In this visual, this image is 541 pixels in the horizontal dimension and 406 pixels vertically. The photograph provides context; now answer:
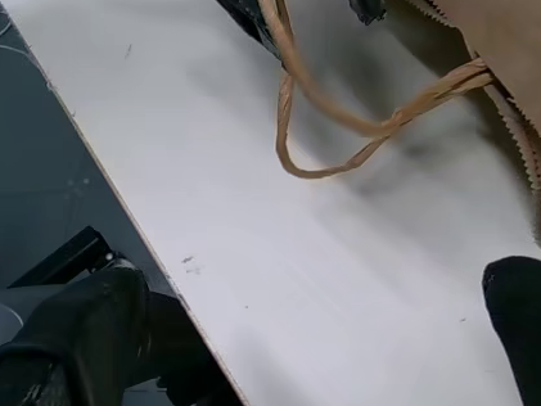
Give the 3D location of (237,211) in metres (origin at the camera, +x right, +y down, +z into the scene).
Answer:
(-0.014, 0.004, 0.207)

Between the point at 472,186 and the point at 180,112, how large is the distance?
134 millimetres

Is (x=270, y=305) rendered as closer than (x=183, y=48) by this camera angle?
Yes

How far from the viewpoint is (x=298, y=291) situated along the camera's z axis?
0.18 m

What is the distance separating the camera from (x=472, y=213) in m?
0.18

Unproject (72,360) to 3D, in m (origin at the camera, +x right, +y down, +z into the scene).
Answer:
(-0.026, 0.021, 0.065)

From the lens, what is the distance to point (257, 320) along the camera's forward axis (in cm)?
18.1

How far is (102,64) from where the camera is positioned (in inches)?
10.75

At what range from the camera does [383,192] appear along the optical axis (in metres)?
0.20

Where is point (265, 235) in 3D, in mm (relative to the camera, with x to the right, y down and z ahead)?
(-2, 13, 198)

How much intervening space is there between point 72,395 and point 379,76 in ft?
0.63

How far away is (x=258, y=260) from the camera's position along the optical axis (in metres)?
0.19

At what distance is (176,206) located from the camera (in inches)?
8.46

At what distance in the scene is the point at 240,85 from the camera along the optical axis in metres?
0.24

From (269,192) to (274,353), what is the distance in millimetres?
66

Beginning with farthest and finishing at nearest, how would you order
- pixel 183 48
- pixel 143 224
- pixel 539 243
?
pixel 183 48 > pixel 143 224 > pixel 539 243

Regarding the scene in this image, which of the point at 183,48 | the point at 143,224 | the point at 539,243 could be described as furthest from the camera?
the point at 183,48

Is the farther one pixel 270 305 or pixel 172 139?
pixel 172 139

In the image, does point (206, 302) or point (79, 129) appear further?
point (79, 129)

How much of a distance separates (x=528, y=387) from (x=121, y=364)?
0.229 ft

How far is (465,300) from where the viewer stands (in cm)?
16.8
